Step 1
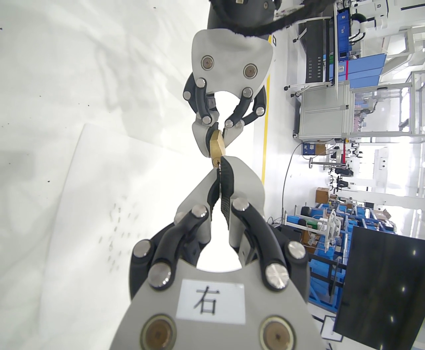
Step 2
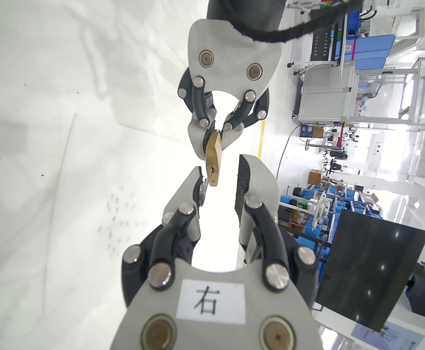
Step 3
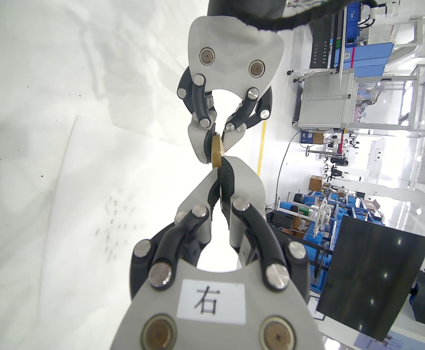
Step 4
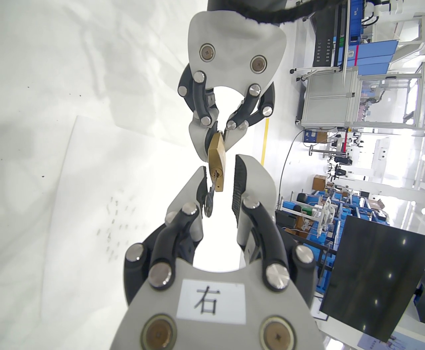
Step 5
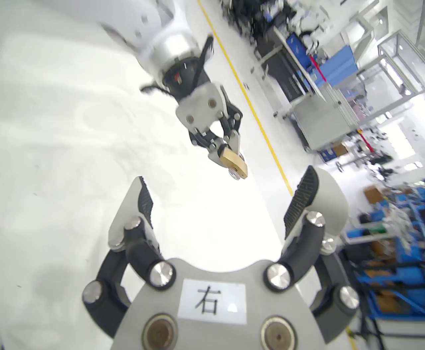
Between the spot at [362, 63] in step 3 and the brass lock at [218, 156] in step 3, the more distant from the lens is the spot at [362, 63] in step 3.
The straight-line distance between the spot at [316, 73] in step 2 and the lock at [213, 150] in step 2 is 3490 mm.
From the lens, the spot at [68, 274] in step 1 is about 195 mm away.
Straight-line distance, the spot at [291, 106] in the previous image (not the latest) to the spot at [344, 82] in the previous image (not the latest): 884 mm.
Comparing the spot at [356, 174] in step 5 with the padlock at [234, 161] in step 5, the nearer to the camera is the padlock at [234, 161] in step 5.
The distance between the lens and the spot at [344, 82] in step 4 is 2454 mm.
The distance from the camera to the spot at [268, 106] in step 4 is 161 mm.
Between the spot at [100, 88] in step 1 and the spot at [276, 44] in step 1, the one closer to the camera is the spot at [100, 88] in step 1.
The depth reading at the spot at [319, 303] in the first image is 2219 mm.
